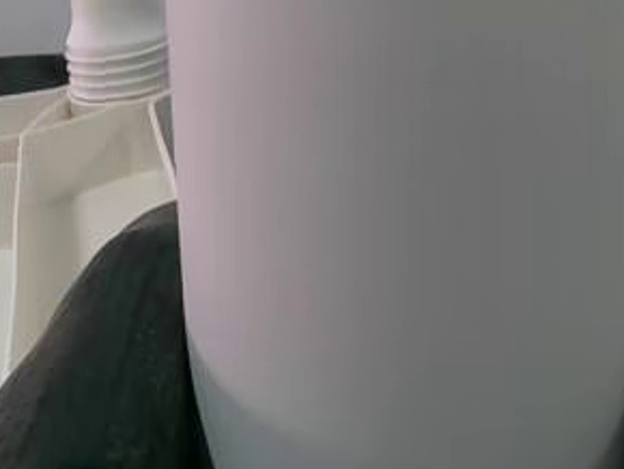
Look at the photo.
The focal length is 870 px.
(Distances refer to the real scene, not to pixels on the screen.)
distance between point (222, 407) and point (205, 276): 10 millimeters
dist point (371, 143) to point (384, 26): 7 millimeters
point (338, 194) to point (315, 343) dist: 10 millimeters
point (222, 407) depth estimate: 65 millimeters
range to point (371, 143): 55 millimeters
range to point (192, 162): 64 millimeters
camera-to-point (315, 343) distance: 59 millimeters
